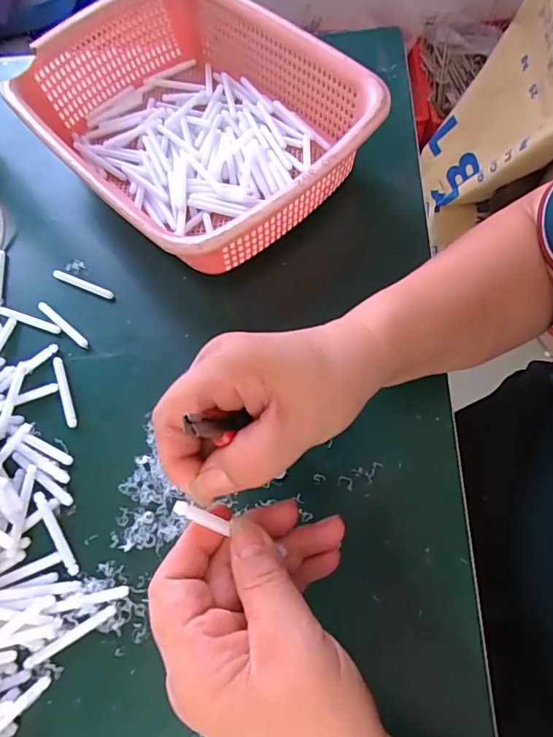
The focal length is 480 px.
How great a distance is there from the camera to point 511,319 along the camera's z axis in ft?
1.02

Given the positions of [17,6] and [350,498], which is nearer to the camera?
[350,498]

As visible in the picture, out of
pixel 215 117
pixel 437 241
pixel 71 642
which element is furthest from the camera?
pixel 437 241

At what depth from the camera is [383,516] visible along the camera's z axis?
0.31 metres

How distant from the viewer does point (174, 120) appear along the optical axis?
43.9 centimetres

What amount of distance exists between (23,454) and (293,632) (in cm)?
24.4

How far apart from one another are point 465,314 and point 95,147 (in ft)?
1.17

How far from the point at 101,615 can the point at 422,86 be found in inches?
54.46

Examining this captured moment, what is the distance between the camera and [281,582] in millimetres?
209

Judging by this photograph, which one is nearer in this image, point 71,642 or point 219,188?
point 71,642

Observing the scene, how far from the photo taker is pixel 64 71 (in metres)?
0.43

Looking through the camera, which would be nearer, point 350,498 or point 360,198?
point 350,498

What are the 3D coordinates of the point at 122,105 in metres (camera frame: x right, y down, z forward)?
(-0.148, -0.254, 0.455)

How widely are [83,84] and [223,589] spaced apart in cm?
45.9

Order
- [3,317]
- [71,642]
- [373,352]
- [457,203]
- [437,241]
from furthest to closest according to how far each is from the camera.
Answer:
[437,241] > [457,203] > [3,317] > [71,642] > [373,352]

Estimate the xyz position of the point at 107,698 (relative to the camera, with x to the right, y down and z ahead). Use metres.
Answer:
(-0.098, 0.192, 0.287)

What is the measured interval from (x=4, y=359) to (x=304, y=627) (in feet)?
1.02

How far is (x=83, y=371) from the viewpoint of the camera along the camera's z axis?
1.223 ft

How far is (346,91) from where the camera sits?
0.38 meters

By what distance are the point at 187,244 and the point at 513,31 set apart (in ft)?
3.55

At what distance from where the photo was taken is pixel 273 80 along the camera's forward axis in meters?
0.43

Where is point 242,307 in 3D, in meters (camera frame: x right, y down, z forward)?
(-0.028, -0.051, 0.399)

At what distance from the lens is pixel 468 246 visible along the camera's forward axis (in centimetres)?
31.6
